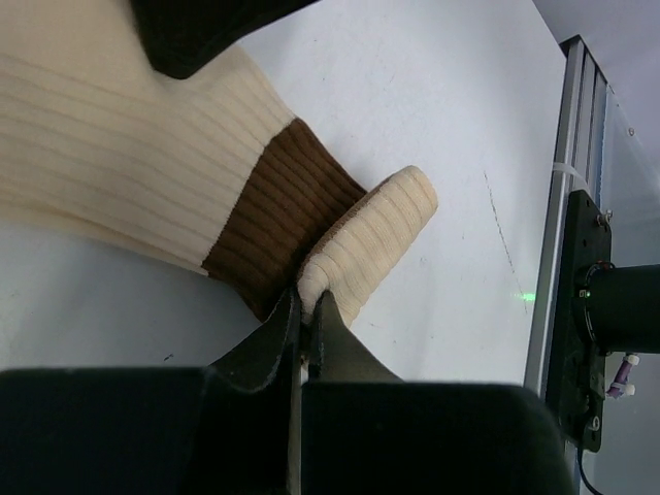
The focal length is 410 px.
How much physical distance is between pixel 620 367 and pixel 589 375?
0.392ft

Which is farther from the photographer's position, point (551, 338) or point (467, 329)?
point (551, 338)

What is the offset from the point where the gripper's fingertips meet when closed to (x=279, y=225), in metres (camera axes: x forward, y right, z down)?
(0.002, -0.012, -0.027)

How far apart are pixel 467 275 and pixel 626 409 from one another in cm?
25.1

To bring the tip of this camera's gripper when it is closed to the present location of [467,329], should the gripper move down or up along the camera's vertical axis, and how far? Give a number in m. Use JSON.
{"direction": "down", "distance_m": 0.028}

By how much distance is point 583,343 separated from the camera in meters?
0.294

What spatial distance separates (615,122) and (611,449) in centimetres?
34.2

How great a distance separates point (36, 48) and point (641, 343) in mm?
358

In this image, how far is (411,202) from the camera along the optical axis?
6.30 inches

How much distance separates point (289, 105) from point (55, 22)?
0.280ft

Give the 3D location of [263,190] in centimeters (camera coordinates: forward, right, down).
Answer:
(15.1, -2.4, -2.2)

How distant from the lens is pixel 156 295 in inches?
5.10

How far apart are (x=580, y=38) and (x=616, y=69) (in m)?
0.059

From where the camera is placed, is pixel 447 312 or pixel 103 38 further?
pixel 447 312

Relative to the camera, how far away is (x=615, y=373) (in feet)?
1.182

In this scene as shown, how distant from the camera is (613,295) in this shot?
281mm

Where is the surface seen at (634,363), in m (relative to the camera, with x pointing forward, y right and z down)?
(0.360, 0.276, 0.102)

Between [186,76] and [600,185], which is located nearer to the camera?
[186,76]

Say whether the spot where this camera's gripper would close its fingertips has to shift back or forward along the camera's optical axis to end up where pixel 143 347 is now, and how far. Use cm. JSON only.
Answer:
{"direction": "back", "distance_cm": 2.4}

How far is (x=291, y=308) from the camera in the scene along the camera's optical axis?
0.120 meters

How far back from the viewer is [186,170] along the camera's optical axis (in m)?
0.134

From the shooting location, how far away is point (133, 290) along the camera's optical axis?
12.6 cm

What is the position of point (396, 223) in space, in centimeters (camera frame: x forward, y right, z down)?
(15.7, 2.6, -1.0)

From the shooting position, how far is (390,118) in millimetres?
215

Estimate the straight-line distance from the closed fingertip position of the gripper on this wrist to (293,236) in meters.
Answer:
0.025

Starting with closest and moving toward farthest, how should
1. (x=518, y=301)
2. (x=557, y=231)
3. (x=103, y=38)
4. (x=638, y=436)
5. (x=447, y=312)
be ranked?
(x=103, y=38) < (x=447, y=312) < (x=518, y=301) < (x=557, y=231) < (x=638, y=436)

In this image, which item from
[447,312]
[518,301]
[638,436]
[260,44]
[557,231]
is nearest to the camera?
[260,44]
